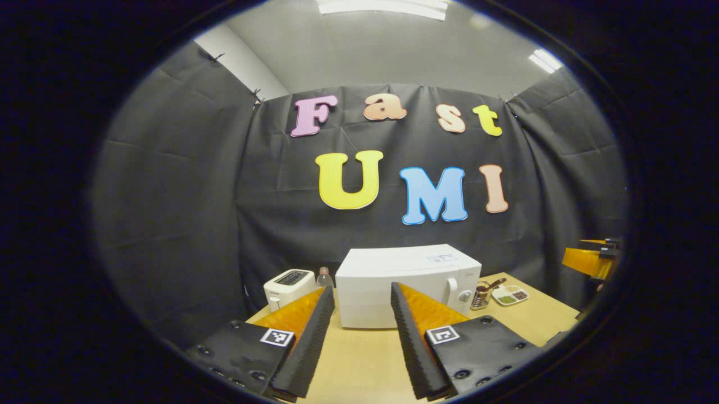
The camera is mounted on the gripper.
Of the spot at pixel (285, 143) and the spot at pixel (484, 253), the more distant from the viewpoint is the spot at pixel (285, 143).
The camera is separated from the spot at pixel (331, 182) by 88 cm.
From the spot at pixel (338, 240) to the spot at pixel (484, 253) it is 81 cm.
Along the camera's viewing axis, the spot at pixel (364, 283) is 45 cm out.
Measured from the camera, the spot at pixel (369, 173) is 88 cm away.
In camera coordinates, the spot at pixel (338, 240) has a depth of 87 cm.
